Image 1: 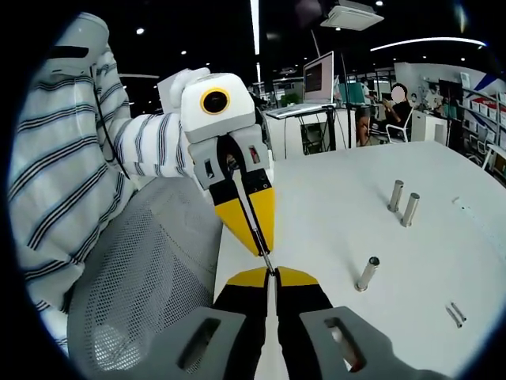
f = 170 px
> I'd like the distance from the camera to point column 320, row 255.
About 24.1 centimeters
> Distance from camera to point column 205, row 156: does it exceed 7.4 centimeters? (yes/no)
Yes
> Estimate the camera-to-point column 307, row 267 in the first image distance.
About 22.7 centimeters
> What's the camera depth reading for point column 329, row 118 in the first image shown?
About 78.3 centimeters
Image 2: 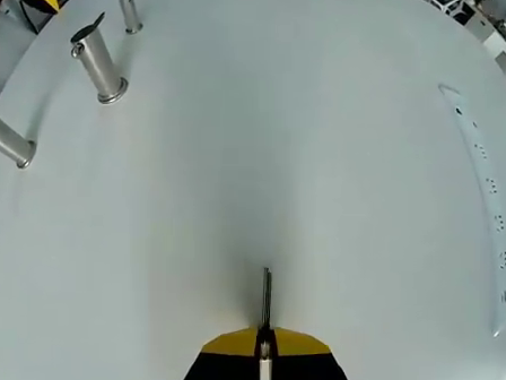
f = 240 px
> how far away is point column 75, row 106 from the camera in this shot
About 15.1 centimeters
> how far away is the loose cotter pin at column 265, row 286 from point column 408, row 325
About 10.7 centimeters
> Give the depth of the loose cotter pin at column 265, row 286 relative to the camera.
About 12.1 centimeters
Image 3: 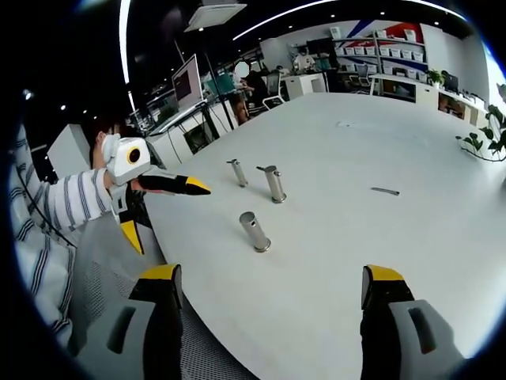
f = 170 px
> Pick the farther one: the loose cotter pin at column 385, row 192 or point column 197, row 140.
Point column 197, row 140
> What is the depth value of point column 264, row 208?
About 29.2 centimeters
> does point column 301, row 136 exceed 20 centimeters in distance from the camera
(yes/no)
Yes
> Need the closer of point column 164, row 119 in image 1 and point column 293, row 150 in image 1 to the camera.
Point column 164, row 119 in image 1
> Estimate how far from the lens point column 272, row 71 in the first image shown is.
About 415.6 centimeters
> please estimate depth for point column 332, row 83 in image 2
About 17.6 centimeters
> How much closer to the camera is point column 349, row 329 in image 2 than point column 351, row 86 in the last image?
330.5 centimeters
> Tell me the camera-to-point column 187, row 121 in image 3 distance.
About 184.9 centimeters
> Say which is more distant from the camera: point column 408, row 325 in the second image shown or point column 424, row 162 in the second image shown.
Point column 424, row 162 in the second image shown
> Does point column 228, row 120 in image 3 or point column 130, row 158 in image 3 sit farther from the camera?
Point column 228, row 120 in image 3
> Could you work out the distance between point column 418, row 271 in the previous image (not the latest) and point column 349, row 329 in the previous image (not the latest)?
About 6.7 centimeters
